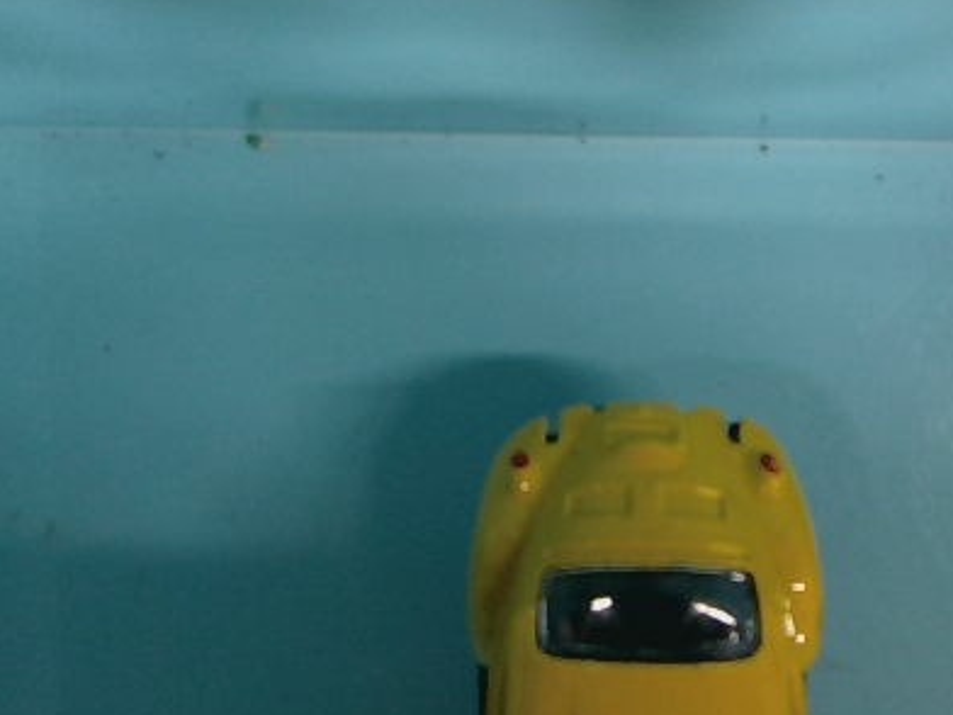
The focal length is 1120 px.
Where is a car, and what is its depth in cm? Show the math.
Location: (647, 575)
Edge pixels: (471, 619), (820, 637)
Span in the image = √((820 − 471)² + (637 − 619)²) = 349 px
Actual span ≈ 4.3 cm
Depth = focal length × actual span / span in the image = 1120 × 4.3 / 349 = 13.8 cm
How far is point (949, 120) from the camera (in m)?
0.170
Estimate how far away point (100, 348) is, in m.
0.189
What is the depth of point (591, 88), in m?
0.150
